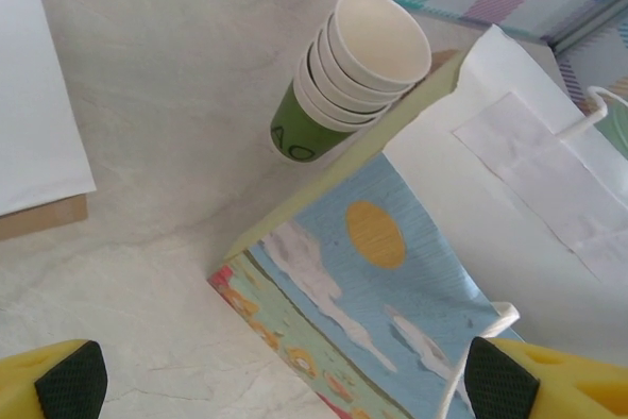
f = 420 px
**Question:** Relative to the gripper in the camera image, which side does the paper cup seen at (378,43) occupy, left or right?
1. left
2. right
**Answer:** 2. right

**Question:** If this image is rotated 90 degrees clockwise, would the paper cup end up above or below the gripper?
1. below
2. above
**Answer:** 1. below

